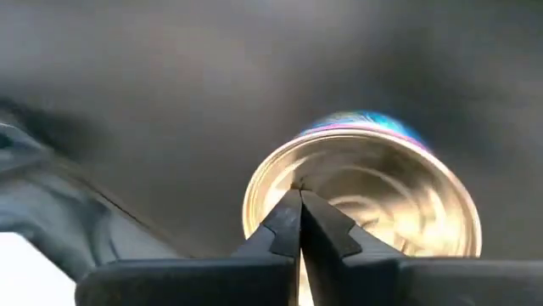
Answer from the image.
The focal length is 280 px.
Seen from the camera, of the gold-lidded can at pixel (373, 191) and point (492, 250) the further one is point (492, 250).
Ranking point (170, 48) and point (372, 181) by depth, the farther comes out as point (170, 48).
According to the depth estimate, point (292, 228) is 72 mm from the camera.
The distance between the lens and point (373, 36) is 115 mm.
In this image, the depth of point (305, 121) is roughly 137 mm.
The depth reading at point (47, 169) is 208 mm.
